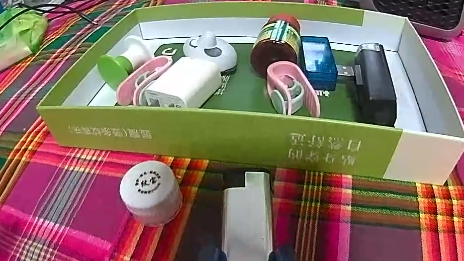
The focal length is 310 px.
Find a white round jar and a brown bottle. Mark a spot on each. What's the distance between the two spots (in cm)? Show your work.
White round jar: pixel (150, 192), depth ~ 13.2 cm
Brown bottle: pixel (277, 42), depth ~ 18.3 cm
Gap in the image plane ~ 11.1 cm
Depth gap = 18.3 - 13.2 = 5.1 cm
Straight-line distance = sqrt(gap in the image plane**2 + depth gap**2) = sqrt(11.1**2 + 5.1**2) = 12.2 cm
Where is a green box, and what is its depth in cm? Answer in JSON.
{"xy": [225, 136], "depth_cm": 14.5}
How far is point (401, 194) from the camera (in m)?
0.142
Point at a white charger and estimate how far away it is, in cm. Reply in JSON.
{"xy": [185, 85], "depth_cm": 17.5}
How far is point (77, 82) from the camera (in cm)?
18.9
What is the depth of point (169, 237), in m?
0.138
